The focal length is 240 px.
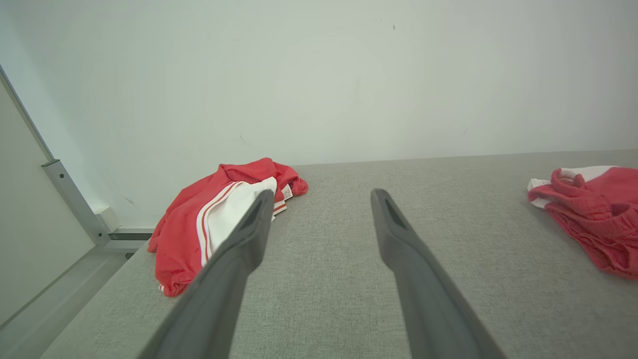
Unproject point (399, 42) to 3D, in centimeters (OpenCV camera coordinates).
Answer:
(17.9, -32.9, 53.2)

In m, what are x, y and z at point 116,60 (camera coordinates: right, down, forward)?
(-0.527, -0.339, 0.606)

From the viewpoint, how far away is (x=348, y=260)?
10.29 inches

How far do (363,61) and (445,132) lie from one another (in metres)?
0.271

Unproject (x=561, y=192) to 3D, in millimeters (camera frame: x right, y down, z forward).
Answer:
(271, 2, 260)

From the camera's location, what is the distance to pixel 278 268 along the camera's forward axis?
0.869 ft

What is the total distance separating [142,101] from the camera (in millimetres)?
652

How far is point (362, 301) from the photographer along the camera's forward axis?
0.727 ft

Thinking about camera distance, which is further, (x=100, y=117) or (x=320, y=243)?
(x=100, y=117)

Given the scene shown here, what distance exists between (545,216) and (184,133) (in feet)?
2.594

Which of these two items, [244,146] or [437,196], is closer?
[437,196]

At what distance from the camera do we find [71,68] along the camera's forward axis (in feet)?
2.054

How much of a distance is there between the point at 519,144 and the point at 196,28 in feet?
2.771

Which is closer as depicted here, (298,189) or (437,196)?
(437,196)

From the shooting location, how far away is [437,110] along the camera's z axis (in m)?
0.588

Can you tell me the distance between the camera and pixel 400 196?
13.62 inches

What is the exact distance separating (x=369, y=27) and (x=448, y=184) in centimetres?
39.5

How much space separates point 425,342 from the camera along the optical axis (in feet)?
0.210

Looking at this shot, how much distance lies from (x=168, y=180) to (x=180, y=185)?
4.1 cm

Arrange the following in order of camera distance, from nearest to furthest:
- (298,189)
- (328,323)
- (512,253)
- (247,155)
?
(328,323) → (512,253) → (298,189) → (247,155)

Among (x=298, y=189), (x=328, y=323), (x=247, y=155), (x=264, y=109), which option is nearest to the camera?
(x=328, y=323)

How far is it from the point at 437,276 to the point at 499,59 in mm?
665

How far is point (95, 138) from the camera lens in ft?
2.356
